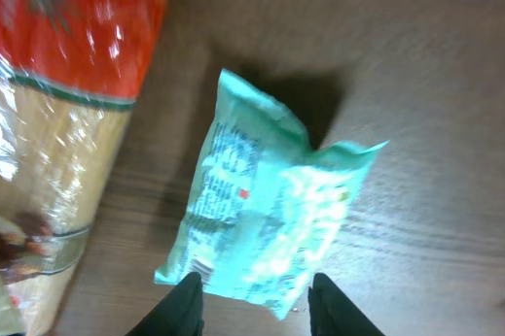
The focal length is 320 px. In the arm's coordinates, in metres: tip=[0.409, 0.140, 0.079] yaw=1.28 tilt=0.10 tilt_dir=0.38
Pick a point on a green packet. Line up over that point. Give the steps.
Green packet: pixel (275, 189)
Spot straight below the gripper: (248, 199)
Gap right in the image ~ 0.011 m
Gap up in the image ~ 0.005 m
Image right, in the arm's axes = (cos(yaw), sin(yaw)) = (cos(1.28), sin(1.28)) = (0.287, 0.958)
Image up, in the arm's axes = (-sin(yaw), cos(yaw)) = (-0.958, 0.287)
Move = gap right * image right + gap up * image up = 0.011 * (0.287, 0.958) + 0.005 * (-0.958, 0.287) = (-0.002, 0.012) m
Target = tip + move = (0.409, 0.140) + (-0.002, 0.012) = (0.407, 0.152) m
Length of the move = sqrt((-0.002)**2 + 0.012**2) = 0.012 m
Lined up before moving (within 0.02 m)? 0.012 < 0.02, so yes
